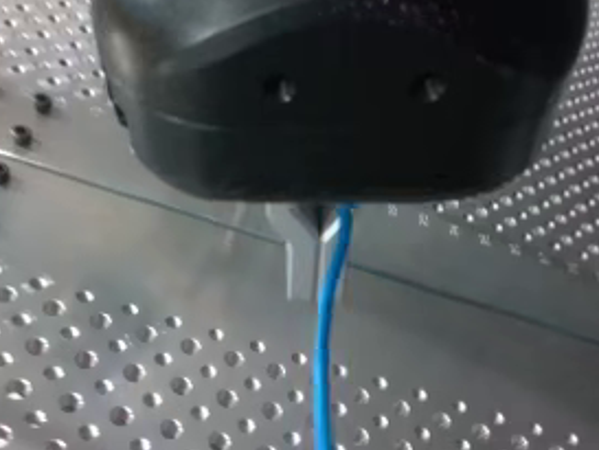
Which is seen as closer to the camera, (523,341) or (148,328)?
(148,328)

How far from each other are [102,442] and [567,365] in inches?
9.67

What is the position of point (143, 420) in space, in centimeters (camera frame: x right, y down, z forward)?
(-6.1, 7.7, 25.8)

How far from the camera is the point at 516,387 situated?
1.113 feet

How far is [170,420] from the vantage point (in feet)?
0.860

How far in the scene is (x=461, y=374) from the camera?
1.091ft

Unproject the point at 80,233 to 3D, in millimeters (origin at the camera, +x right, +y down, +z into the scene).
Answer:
(-103, 4, 310)

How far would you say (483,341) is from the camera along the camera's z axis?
35.4 centimetres

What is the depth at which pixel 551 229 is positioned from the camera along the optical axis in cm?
44.5

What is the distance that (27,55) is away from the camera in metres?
0.384

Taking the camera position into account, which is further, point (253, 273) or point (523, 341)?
point (523, 341)

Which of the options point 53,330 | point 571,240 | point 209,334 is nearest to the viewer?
point 53,330

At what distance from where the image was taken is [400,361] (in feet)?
1.066

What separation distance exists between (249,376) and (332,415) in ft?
0.131

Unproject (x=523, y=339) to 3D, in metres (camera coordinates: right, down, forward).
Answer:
(0.120, 0.061, 0.365)

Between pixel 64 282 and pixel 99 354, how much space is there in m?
0.040

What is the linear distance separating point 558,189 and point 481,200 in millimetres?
77

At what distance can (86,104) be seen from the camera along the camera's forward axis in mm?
374

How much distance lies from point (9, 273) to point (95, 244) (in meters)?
0.041

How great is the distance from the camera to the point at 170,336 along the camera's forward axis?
0.288 m

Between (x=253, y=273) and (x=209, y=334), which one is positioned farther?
(x=253, y=273)

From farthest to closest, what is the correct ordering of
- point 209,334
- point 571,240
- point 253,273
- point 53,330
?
1. point 571,240
2. point 253,273
3. point 209,334
4. point 53,330

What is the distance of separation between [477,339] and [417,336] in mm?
36
